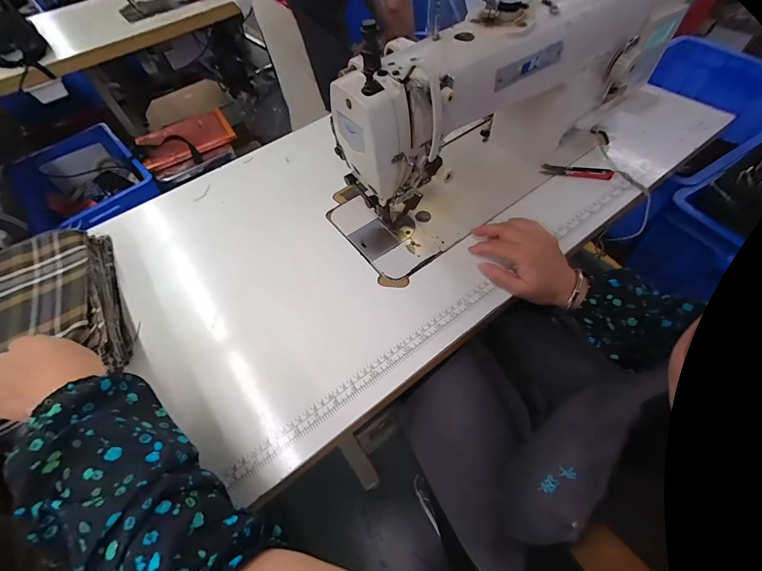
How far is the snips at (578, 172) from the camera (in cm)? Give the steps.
Opposite edges: (542, 169), (613, 175)
True size ≈ 11.8 cm
Size in pixels = √((613 - 542)² + (175 - 169)²) = 71 px
Focal length ≈ 330 px
Depth = focal length · true size / size in pixels = 330 · 11.8 / 71 = 54.8 cm
